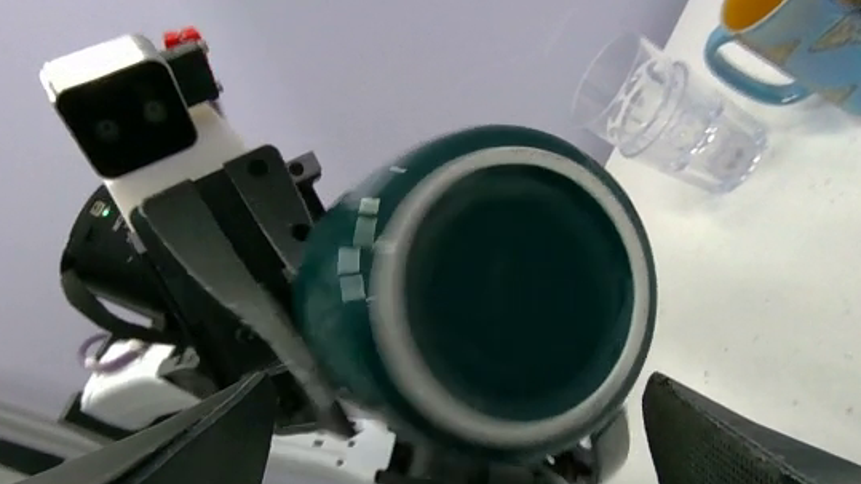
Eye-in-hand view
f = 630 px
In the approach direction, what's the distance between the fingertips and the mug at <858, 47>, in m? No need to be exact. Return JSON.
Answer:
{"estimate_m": 0.26}
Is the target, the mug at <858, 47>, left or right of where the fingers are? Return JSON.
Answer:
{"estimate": "right"}
